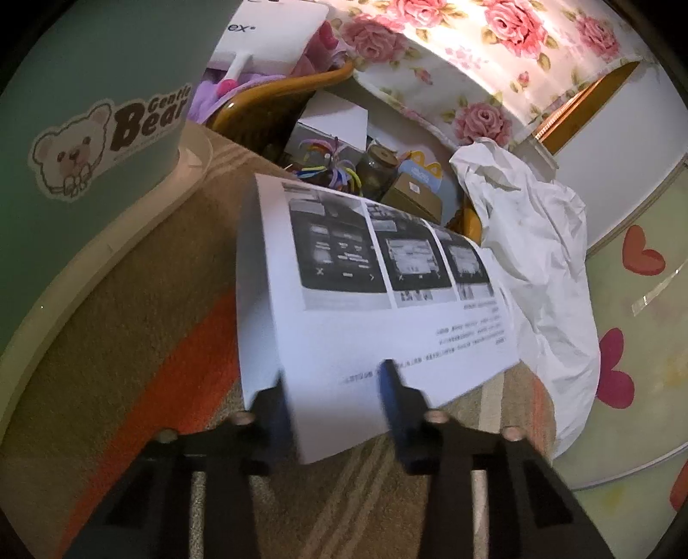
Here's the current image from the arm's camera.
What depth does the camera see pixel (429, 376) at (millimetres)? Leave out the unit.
142
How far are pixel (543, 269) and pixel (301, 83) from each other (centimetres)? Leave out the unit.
64.0
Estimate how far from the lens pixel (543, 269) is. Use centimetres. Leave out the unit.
43.4
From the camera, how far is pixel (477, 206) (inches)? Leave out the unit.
16.7
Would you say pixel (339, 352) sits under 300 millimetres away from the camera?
yes
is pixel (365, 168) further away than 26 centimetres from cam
yes
